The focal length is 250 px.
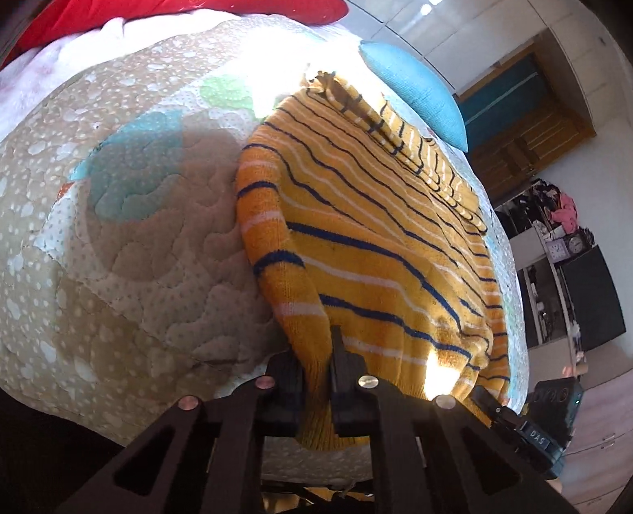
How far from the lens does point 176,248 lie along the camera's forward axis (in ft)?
0.333

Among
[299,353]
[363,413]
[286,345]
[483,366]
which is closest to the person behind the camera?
[363,413]

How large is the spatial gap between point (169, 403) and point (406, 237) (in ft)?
0.717

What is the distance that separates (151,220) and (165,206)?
1.1 centimetres

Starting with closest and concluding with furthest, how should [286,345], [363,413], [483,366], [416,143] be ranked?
[363,413] → [286,345] → [483,366] → [416,143]

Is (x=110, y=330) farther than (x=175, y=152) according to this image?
No

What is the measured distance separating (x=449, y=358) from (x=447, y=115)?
0.692m

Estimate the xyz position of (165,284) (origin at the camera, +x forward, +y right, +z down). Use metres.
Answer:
(0.094, -0.065, 0.011)

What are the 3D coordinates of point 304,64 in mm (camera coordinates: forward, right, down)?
(304, -18, -294)

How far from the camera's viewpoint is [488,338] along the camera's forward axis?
0.226 m

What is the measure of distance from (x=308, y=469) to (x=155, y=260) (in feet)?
0.492

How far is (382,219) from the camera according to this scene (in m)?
0.209

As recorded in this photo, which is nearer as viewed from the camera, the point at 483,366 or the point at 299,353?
the point at 299,353

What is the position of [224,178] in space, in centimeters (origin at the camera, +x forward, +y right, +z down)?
(13.4, -5.2, -4.6)

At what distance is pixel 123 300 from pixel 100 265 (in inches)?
0.74

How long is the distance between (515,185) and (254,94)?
9.290 feet

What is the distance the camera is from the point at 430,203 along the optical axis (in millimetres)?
298

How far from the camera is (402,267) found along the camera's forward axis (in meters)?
0.155

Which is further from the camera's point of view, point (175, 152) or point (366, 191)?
point (366, 191)

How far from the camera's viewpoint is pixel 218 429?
6.0 cm

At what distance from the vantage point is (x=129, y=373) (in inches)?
3.20

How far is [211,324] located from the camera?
0.101 meters

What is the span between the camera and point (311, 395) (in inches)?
3.49
